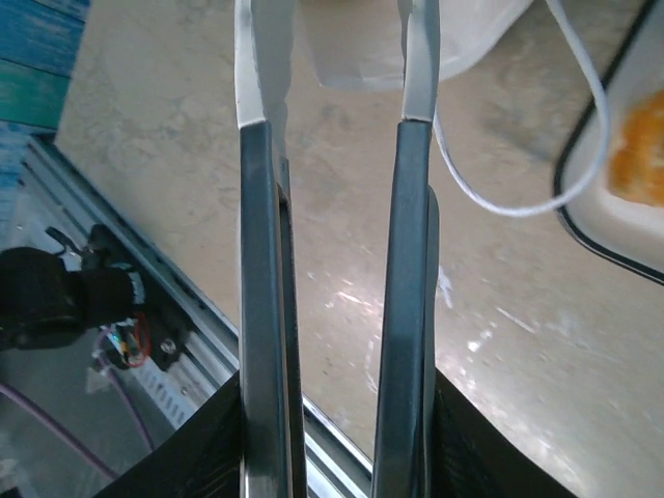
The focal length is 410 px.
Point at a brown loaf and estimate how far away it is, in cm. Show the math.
Location: (637, 163)
Endpoints: (635, 106), (635, 201)
Span in pixels = 201 - 106 = 95 px
Real span ≈ 4.9 cm
Distance from the camera = focal length × real span / span in pixels = 410 × 4.9 / 95 = 21.1 cm
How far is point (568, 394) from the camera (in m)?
0.245
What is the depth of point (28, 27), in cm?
51.3
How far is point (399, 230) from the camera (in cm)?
8.2
